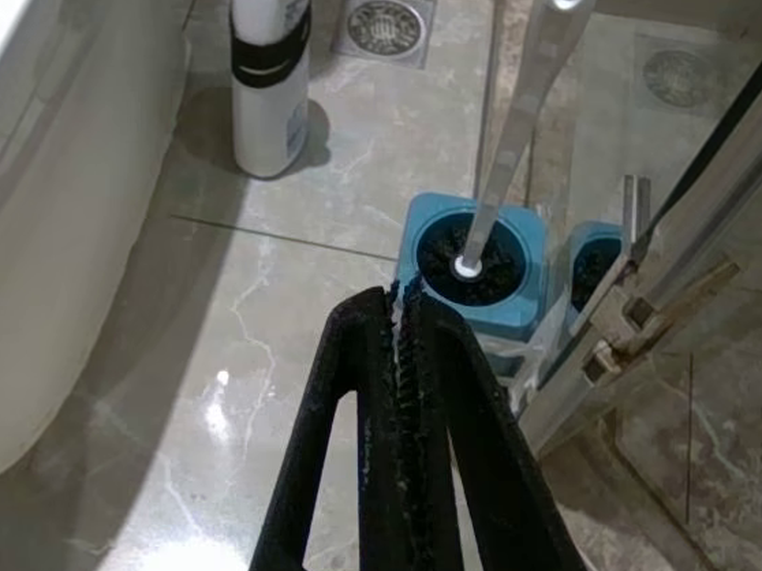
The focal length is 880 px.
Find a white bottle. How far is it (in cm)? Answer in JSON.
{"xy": [266, 38], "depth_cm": 69.1}
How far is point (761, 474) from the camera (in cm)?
73.2
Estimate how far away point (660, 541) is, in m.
0.712
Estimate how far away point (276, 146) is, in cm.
81.3
